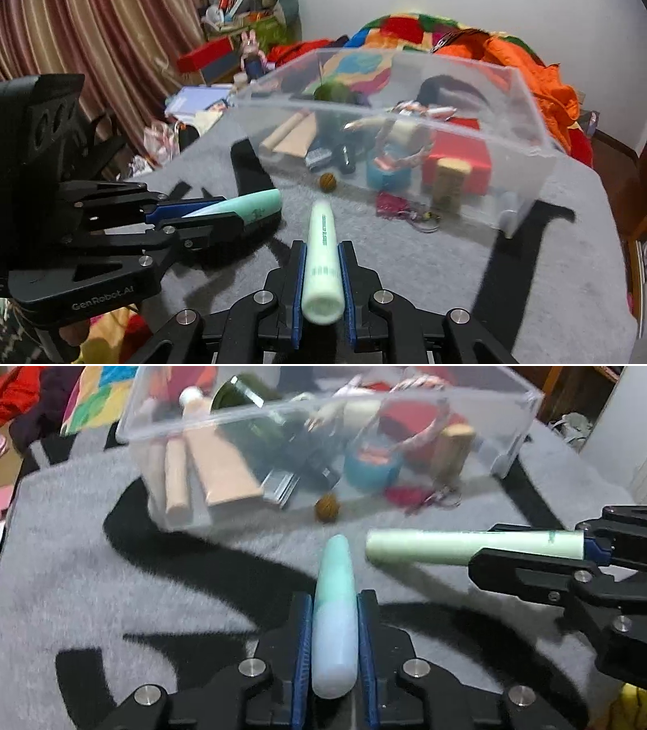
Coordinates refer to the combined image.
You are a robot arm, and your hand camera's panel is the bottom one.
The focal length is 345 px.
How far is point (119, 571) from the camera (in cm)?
15.8
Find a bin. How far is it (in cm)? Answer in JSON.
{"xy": [476, 422], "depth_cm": 20.0}
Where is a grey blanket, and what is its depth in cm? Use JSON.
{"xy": [84, 557], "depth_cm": 15.9}
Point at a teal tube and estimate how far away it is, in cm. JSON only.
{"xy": [334, 618], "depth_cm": 10.4}
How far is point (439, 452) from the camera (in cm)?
21.1
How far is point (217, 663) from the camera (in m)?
0.13
